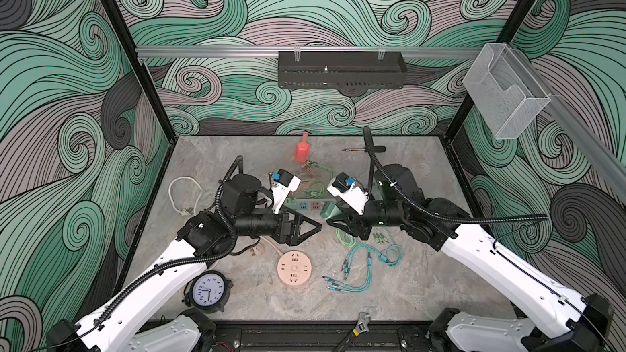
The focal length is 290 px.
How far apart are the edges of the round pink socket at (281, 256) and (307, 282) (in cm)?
10.6
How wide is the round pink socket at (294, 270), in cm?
10.4
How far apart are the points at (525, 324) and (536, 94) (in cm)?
60.6
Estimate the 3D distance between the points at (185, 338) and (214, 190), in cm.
53.4
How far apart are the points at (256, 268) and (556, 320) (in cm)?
68.9
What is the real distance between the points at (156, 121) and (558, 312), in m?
1.245
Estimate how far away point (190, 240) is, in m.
0.497
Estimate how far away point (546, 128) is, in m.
0.799
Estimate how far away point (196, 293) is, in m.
0.810
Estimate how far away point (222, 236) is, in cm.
51.0
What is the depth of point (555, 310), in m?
0.399
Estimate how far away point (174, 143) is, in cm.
122.3
